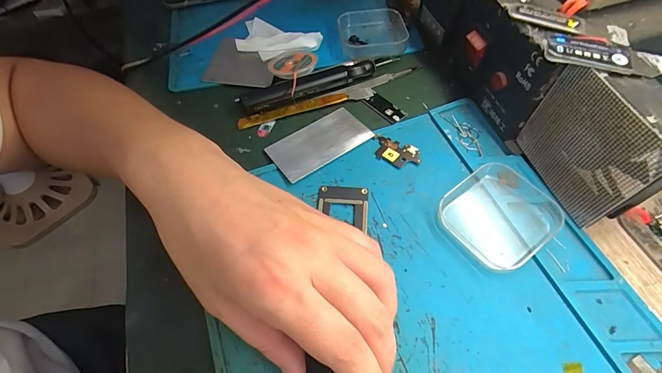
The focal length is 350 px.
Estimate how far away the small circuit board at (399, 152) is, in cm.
27.1
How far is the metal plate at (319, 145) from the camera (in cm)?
27.9
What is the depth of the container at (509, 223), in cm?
23.4
